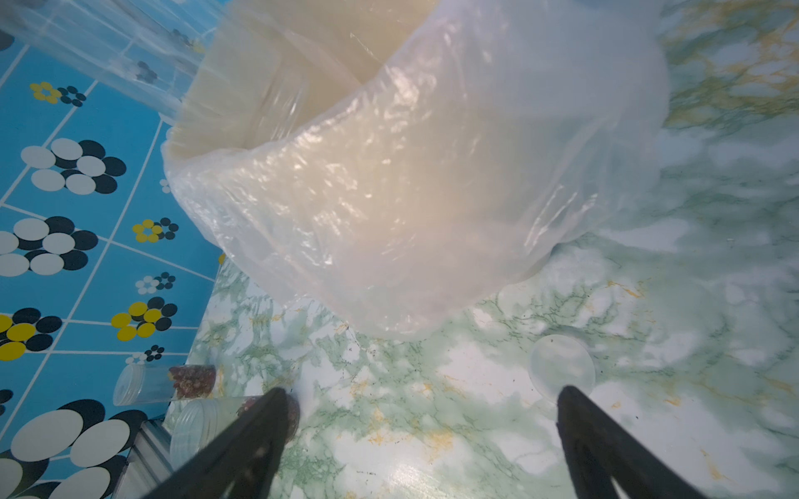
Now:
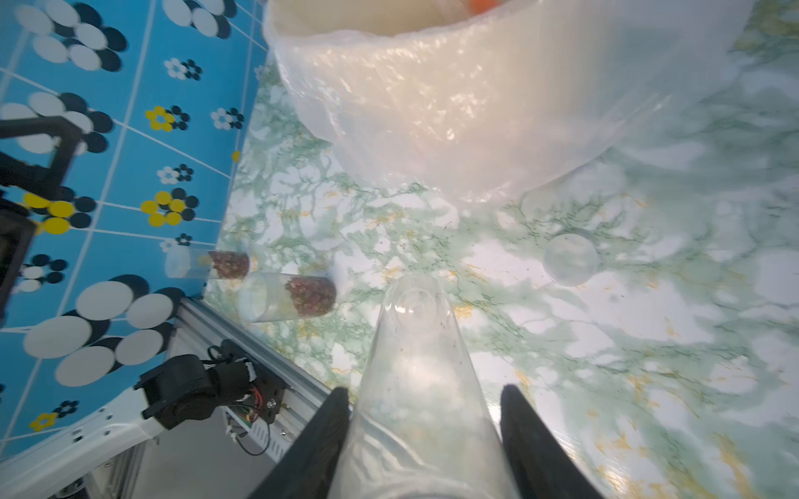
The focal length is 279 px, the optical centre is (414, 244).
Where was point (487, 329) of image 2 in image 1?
[473, 467]
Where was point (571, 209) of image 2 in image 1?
[553, 302]
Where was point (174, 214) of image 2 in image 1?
[147, 325]
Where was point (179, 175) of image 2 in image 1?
[159, 283]
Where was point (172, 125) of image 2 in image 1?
[159, 236]
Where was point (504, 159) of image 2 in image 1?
[401, 283]
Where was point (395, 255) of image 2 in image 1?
[364, 364]
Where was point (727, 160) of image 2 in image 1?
[720, 237]
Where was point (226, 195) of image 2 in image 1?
[206, 299]
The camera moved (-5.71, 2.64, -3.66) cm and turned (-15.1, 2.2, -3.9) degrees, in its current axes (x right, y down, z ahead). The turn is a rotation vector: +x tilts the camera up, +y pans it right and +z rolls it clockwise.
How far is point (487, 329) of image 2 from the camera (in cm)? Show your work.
In image 1: (473, 467)
Lens distortion: small, but non-square pixels can throw off triangulation
Depth by eye ≈ 34.7 cm
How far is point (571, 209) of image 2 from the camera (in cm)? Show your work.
In image 1: (553, 302)
Lens distortion: small
Without the rotation = (553, 302) rotated by (15.1, -2.2, 3.9) degrees = (535, 236)
Disparity in x = 535 − 571 = -36 px
Pixels from centre = 535 − 414 = 121 px
Depth = (focal length × move right − pixels from centre × move ahead) / disparity = (279 × (-5.71) − 121 × (-3.66)) / (-36) = (-1593.09 − (-442.86)) / (-36) = -1150.23 / (-36) = 32.0 cm
